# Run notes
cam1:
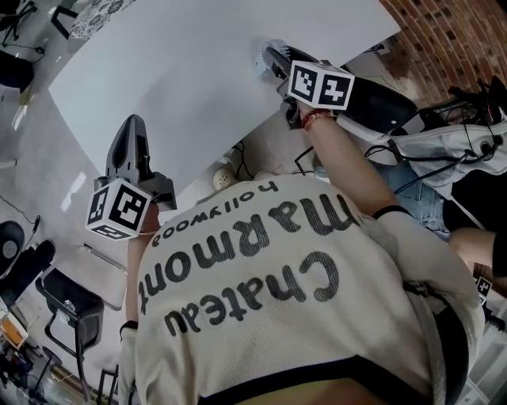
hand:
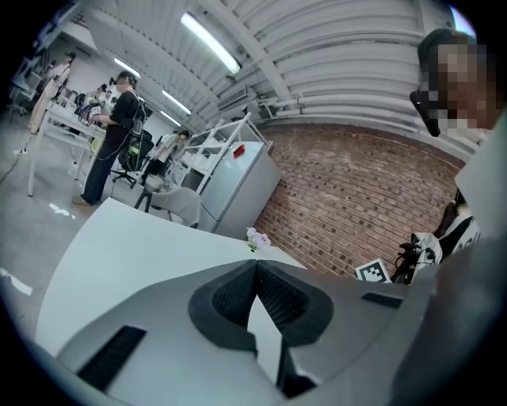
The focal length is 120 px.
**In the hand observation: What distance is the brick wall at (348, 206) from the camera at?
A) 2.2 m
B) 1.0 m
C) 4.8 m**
B

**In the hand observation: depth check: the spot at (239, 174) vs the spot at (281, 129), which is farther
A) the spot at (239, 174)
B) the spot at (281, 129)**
B

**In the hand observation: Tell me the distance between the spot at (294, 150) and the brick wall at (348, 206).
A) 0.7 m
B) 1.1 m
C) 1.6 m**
B

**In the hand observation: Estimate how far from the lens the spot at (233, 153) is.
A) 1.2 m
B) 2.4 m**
A

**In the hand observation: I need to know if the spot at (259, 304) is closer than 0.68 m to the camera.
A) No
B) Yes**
B

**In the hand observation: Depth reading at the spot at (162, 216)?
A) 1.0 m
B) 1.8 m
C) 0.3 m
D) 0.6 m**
B

